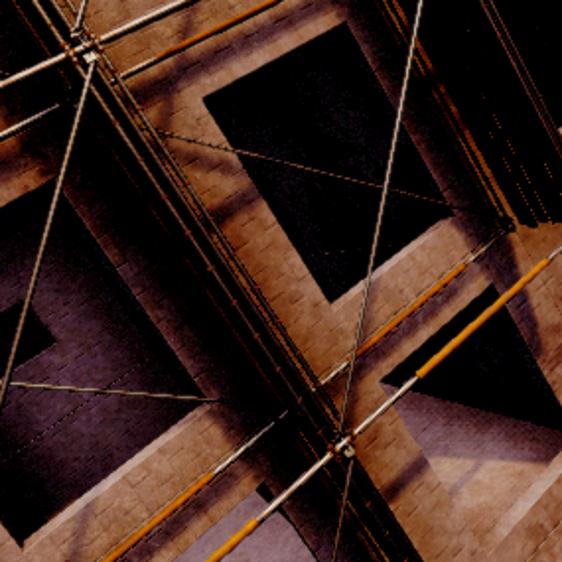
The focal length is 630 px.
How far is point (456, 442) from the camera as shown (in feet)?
38.8

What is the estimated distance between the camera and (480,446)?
1126cm

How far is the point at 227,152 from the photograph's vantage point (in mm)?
7246

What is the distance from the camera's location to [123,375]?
14.7 metres

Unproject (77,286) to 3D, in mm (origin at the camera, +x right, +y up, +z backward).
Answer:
(-4360, -80, -14368)

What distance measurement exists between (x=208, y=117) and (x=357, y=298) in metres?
2.80

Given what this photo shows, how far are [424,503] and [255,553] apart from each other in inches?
224

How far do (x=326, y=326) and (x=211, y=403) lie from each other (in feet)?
5.26

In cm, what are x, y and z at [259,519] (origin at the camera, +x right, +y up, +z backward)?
(-15, -200, -549)

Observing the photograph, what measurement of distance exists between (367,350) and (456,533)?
286cm

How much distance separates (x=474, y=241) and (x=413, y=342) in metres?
1.66

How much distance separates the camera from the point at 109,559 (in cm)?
654

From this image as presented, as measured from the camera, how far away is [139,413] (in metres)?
14.8

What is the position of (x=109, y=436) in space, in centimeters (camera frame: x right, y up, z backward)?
(-369, -338, -1457)

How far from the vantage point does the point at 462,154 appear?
8097mm

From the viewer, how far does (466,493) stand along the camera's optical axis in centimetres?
1039

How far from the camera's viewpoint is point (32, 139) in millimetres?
6562
